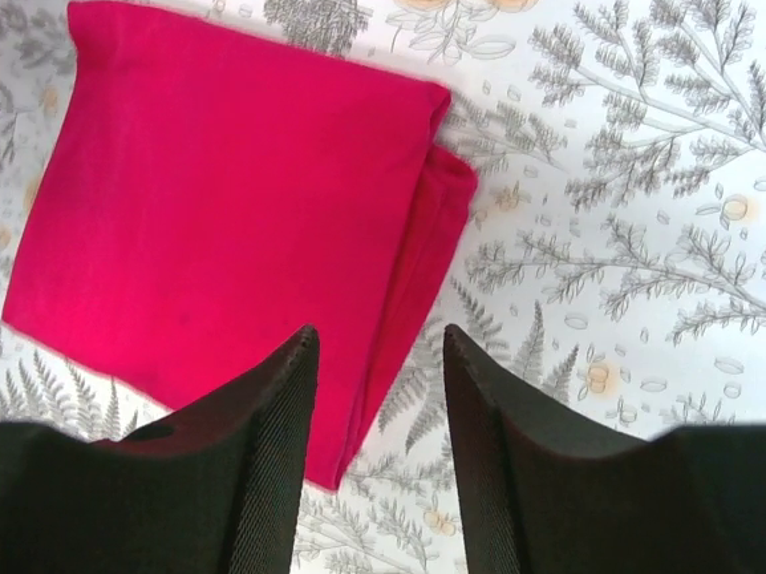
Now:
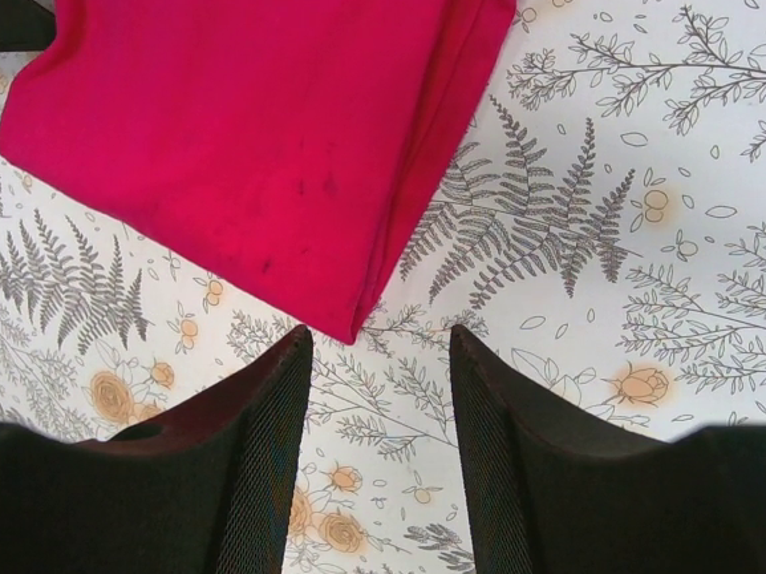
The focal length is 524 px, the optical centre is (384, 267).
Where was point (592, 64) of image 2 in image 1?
[536, 259]
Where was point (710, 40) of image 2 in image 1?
[632, 246]
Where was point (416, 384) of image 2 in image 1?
[396, 526]
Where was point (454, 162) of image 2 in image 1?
[422, 335]
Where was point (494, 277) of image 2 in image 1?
hidden
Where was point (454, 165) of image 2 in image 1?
[422, 337]
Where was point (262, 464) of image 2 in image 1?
on the gripper
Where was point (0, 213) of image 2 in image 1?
[0, 354]
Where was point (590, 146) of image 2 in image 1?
[538, 327]
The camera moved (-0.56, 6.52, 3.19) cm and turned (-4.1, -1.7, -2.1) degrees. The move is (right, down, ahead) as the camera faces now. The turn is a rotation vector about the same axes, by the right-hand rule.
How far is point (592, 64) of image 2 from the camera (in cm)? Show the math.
In image 1: (536, 259)
Lens distortion: small
Without the rotation = (536, 259) rotated by (4.1, 1.7, 2.1) degrees = (554, 227)
Shift in y = 227 - 64 = 163 px
Pixels from centre = 227 - 267 = -40 px
Depth = (focal length * move down - pixels from centre * move ahead) / shift = (524 * 6.52 - (-40) * 3.19) / 163 = (3416.48 - (-127.6)) / 163 = 3544.08 / 163 = 21.7 cm
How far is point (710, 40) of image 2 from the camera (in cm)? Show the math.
In image 1: (632, 246)
Lens distortion: small
Without the rotation = (632, 246) rotated by (4.1, 1.7, 2.1) degrees = (654, 217)
Shift in y = 217 - 40 = 177 px
Pixels from centre = 217 - 267 = -50 px
Depth = (focal length * move down - pixels from centre * move ahead) / shift = (524 * 6.52 - (-50) * 3.19) / 177 = (3416.48 - (-159.5)) / 177 = 3575.98 / 177 = 20.2 cm
